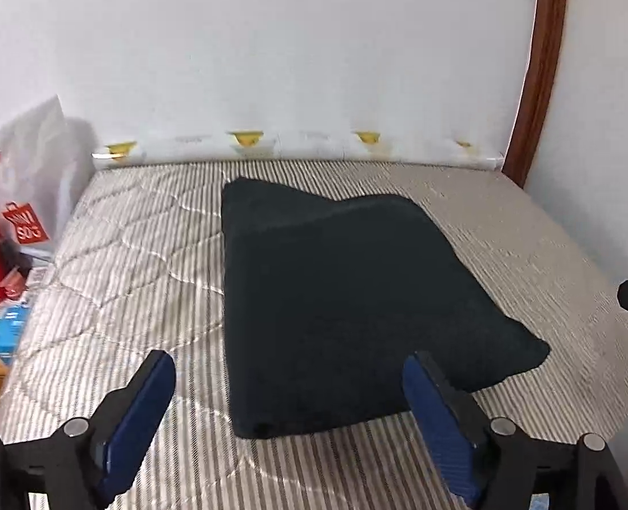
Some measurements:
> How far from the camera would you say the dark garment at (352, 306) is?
34.8 cm
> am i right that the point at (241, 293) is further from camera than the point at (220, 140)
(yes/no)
No
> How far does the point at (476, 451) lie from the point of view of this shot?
6.6 cm
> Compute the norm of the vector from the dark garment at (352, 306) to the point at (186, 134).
46.4 cm
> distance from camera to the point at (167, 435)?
23.0 cm
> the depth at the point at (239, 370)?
27.4 cm
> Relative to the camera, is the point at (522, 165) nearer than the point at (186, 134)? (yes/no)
No
